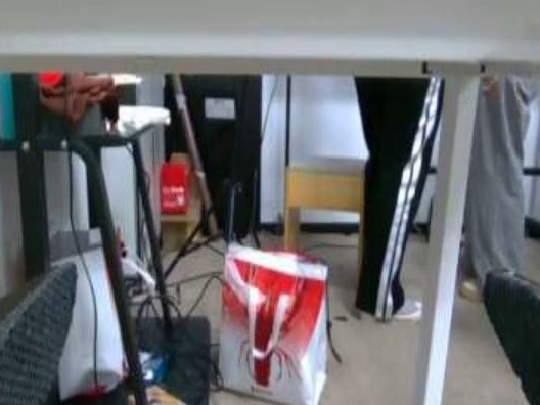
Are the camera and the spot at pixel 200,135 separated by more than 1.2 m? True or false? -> True
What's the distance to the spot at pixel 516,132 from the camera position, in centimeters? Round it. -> 197 cm
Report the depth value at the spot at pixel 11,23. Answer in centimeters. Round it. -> 25 cm
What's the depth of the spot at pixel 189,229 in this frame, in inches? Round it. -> 101 in
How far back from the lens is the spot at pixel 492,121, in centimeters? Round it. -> 198 cm
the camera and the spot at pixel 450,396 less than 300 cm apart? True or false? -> True
